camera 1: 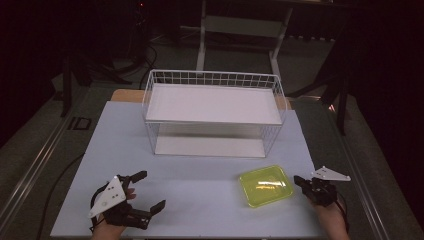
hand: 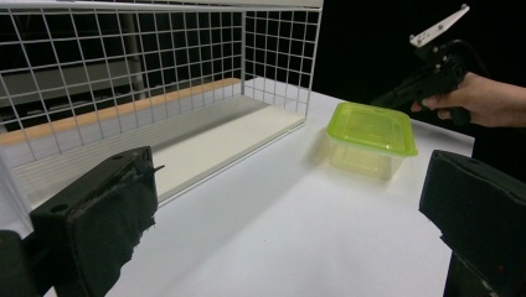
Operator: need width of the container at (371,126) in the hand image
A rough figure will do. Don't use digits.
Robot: four inches
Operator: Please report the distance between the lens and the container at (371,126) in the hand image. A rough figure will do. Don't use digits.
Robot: fifteen inches
